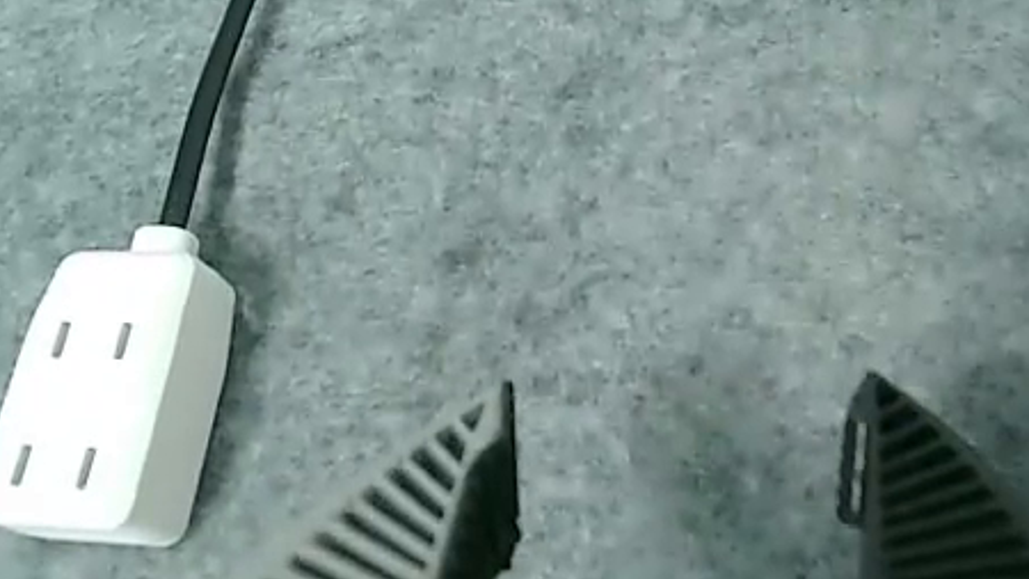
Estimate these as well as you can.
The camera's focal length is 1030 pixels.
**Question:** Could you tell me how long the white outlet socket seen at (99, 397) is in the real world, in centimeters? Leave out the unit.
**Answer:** 5.0

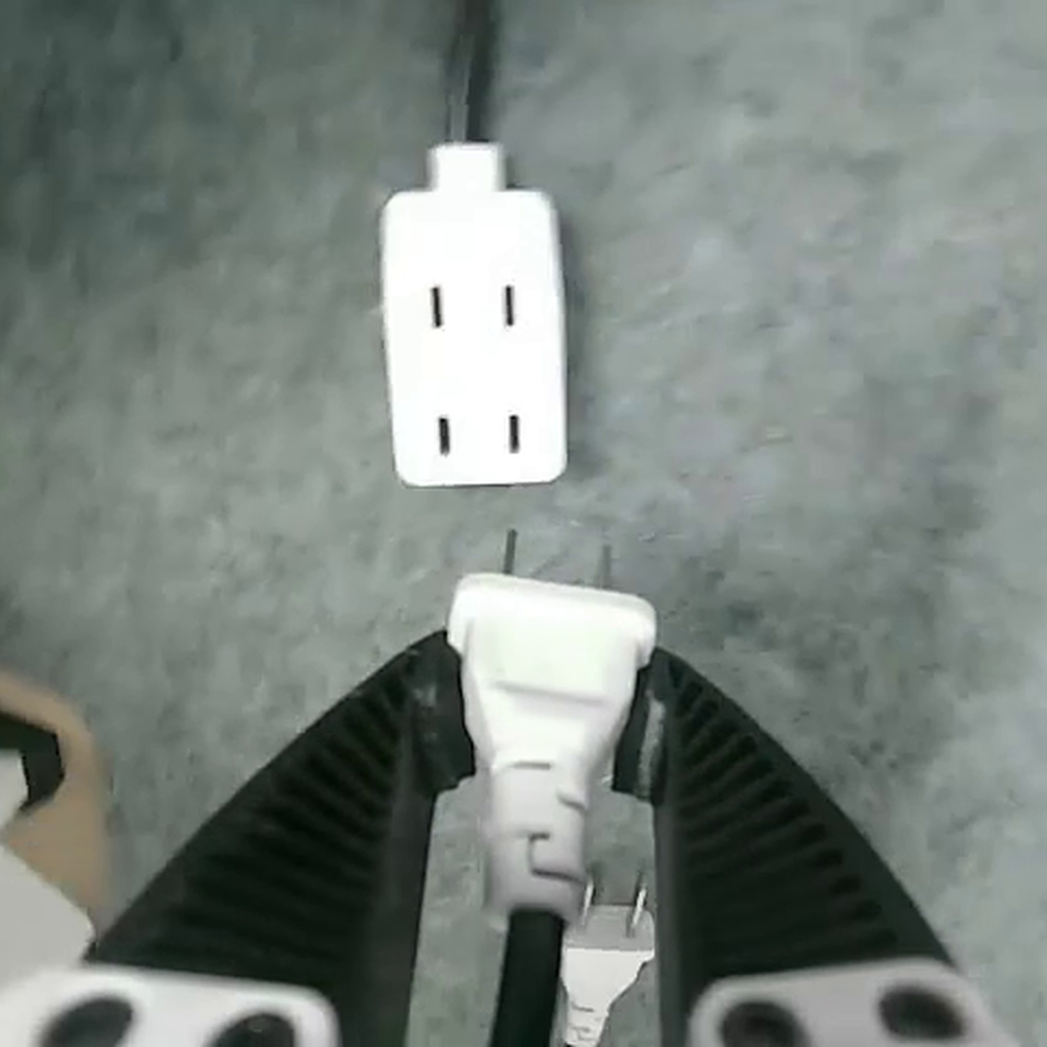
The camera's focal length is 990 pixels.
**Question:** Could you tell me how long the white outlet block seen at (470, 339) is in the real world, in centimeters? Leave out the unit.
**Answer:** 5.9

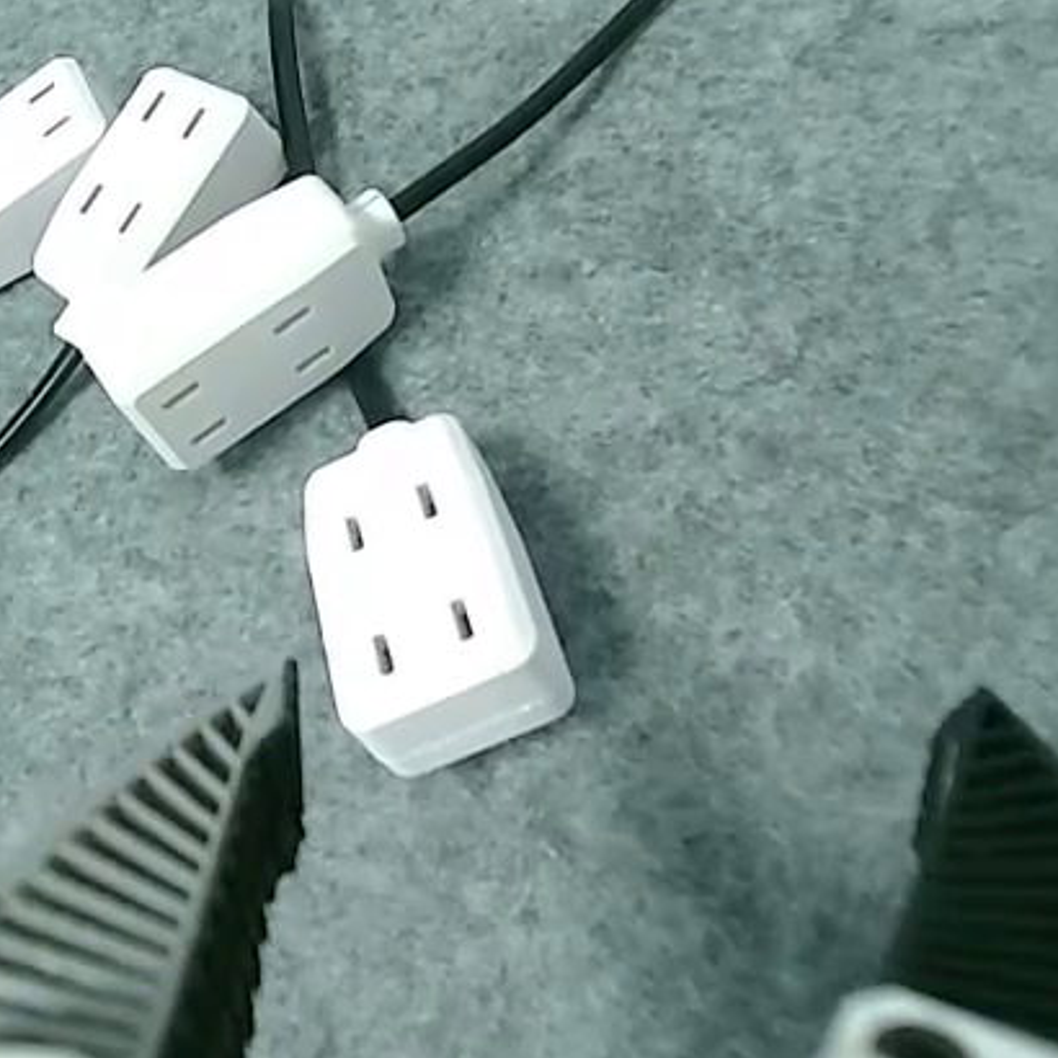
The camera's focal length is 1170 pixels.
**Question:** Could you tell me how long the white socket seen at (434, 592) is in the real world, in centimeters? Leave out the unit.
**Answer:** 4.8

